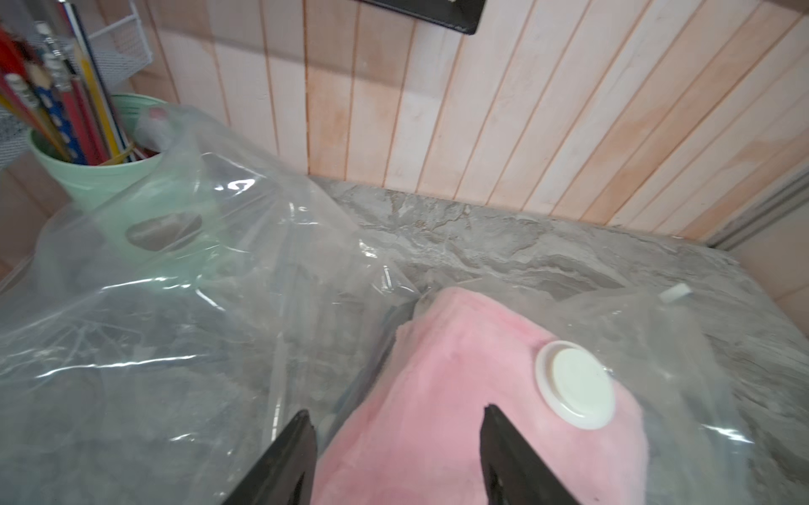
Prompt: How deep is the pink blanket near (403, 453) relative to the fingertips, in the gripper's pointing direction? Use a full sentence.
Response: Depth-wise, along the approach, the pink blanket near (403, 453) lies in front of the fingers by 3.6 cm.

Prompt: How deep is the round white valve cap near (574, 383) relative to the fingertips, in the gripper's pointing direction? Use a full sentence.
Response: Depth-wise, along the approach, the round white valve cap near (574, 383) lies in front of the fingers by 7.3 cm.

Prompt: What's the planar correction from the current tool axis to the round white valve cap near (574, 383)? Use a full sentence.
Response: The sideways and vertical offset from the gripper's axis to the round white valve cap near (574, 383) is 12.0 cm to the right and 7.0 cm down.

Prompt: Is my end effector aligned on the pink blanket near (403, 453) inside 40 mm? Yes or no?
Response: No

